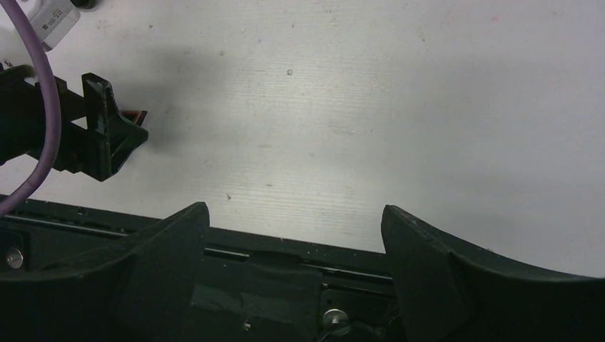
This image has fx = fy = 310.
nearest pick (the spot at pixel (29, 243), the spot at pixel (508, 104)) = The spot at pixel (508, 104).
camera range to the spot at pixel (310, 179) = 324mm.
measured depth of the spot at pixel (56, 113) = 220mm.
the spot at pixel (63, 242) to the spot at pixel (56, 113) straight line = 278mm.
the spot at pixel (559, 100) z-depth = 265mm.
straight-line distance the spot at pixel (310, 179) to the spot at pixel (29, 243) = 411mm.
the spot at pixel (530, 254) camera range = 284mm.
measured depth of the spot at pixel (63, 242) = 413mm.
